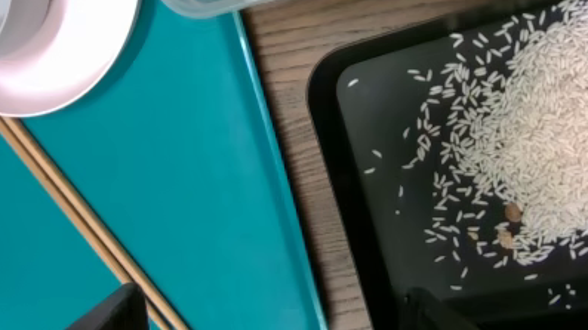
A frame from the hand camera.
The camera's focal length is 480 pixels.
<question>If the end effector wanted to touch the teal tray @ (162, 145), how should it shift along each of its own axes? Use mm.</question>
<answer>Left by 72 millimeters, then down by 64 millimeters, then forward by 208 millimeters</answer>
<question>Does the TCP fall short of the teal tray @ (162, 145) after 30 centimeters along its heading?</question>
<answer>No</answer>
